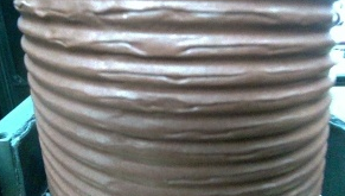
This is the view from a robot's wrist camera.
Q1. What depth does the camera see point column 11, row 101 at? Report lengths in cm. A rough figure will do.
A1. 113 centimeters

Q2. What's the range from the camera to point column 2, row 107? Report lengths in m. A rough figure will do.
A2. 1.16 meters

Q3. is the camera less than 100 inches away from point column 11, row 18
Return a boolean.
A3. True

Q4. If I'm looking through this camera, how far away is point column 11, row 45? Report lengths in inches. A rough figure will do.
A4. 43 inches

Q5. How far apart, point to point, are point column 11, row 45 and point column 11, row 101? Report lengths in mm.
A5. 255 millimeters

